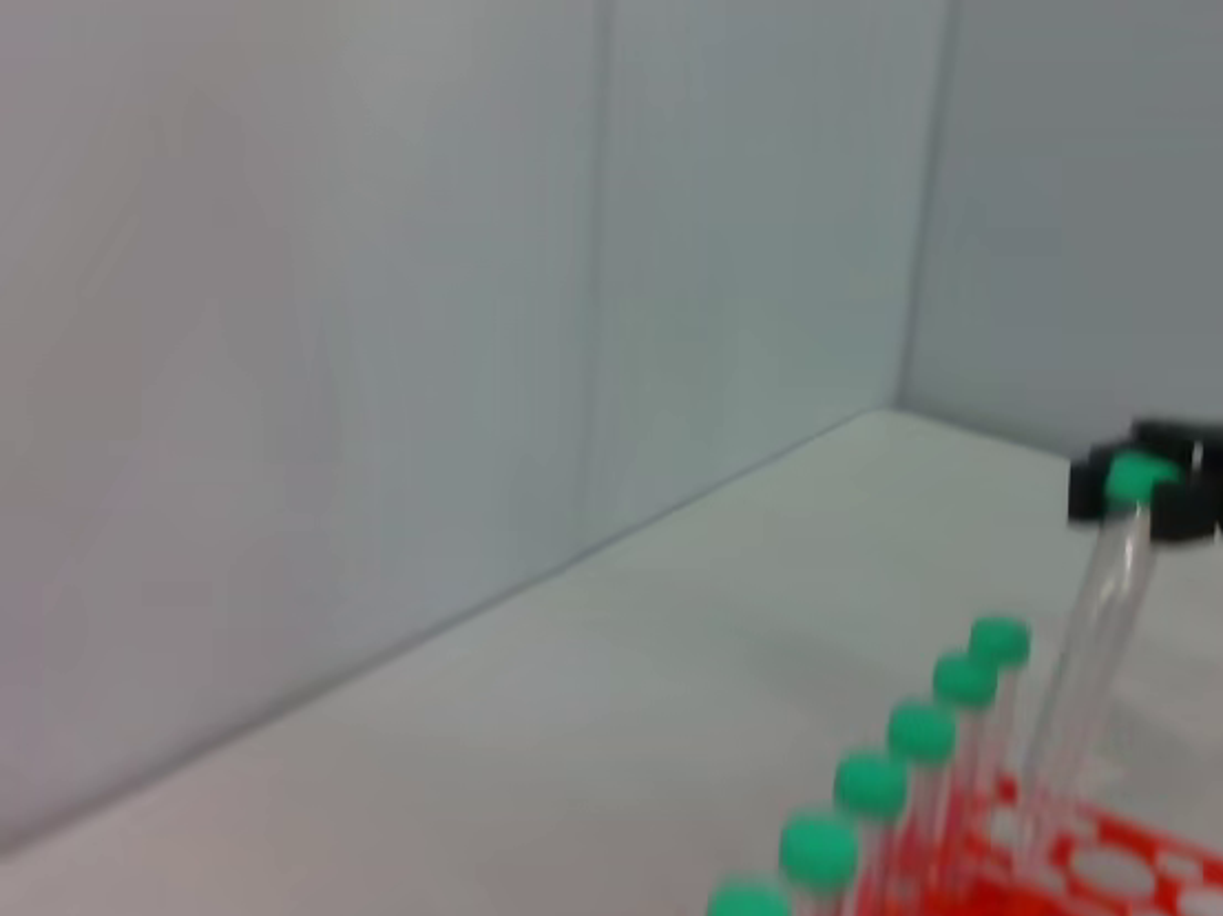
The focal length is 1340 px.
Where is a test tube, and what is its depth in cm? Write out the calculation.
Pixel: (819, 857)
Opposite edges: (784, 873), (856, 873)
Size in the image = 856 − 784 = 72 px
True size ≈ 1.9 cm
Distance = focal length × true size ÷ size in the image = 1340 × 1.9 ÷ 72 = 35.4 cm
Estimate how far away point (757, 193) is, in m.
0.78
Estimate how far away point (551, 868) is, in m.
0.51
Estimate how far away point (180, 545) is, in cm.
52.4
